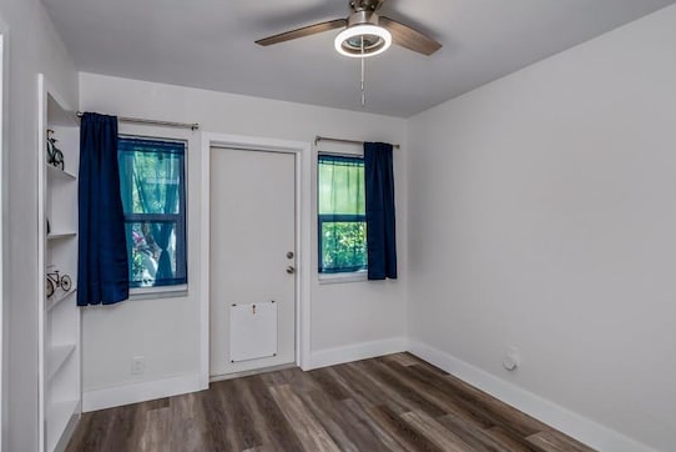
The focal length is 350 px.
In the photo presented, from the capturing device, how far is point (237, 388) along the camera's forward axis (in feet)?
9.36

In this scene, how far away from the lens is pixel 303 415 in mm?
2480

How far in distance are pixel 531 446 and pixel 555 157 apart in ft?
5.99

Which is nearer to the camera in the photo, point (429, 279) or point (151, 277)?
point (151, 277)

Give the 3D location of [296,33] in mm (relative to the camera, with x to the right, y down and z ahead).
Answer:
(-204, -923, 1677)

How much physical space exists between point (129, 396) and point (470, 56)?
3451mm

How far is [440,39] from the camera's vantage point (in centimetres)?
215

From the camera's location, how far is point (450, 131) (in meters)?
3.22

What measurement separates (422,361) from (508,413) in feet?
3.31

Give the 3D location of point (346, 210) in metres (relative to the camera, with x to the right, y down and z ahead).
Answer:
(0.07, -0.15, 3.47)

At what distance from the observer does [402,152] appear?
3.79 m

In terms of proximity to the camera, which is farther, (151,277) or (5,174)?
(151,277)

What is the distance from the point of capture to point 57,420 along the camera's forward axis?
2.10 metres

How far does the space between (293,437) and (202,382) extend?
1.02 m

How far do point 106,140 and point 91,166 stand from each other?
0.21 metres

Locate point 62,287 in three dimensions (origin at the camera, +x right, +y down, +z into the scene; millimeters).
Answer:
(-1822, 408, 2237)

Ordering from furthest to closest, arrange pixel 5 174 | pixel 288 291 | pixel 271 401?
pixel 288 291, pixel 271 401, pixel 5 174

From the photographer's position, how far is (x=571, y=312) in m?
2.32

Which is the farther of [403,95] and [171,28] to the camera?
[403,95]

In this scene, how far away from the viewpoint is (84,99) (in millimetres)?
2490

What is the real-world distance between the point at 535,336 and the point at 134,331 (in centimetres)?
297

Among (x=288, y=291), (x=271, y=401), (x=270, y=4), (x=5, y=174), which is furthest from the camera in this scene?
(x=288, y=291)

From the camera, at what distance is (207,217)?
283cm
